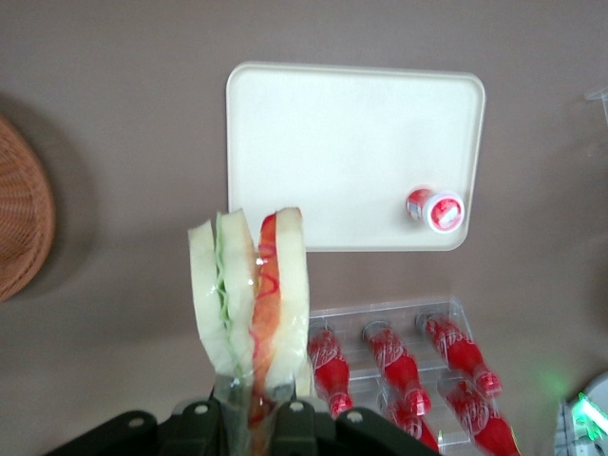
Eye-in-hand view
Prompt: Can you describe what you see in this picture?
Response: A black gripper holds a wrapped sandwich over a greyish-brown surface with a cream-white tray holding a small red and white item, a clear container of red bottles, and part of a woven basket at the left.

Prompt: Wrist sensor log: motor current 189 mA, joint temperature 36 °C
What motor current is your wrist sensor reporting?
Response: The motor current is 189 mA.

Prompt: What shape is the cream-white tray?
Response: It is a rectangle with rounded corners.

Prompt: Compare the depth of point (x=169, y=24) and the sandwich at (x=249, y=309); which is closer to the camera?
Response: the sandwich at (x=249, y=309)

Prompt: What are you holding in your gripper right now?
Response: A wrapped sandwich.

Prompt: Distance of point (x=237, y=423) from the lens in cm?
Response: 12.2 centimetres

